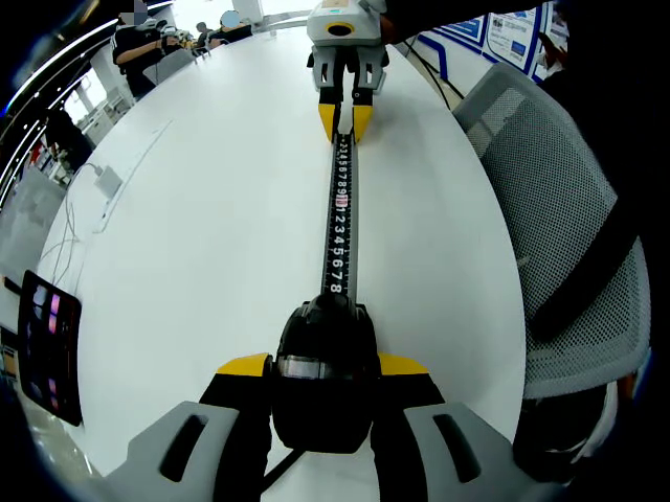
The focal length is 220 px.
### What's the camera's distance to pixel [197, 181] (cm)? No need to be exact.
~24 cm

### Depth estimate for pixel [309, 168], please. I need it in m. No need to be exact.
~0.23 m

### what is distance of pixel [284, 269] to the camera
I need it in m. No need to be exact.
~0.19 m

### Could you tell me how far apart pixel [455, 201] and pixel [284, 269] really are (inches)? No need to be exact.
~8 in

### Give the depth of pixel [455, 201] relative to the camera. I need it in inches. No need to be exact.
~8 in

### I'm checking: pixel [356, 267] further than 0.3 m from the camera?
no

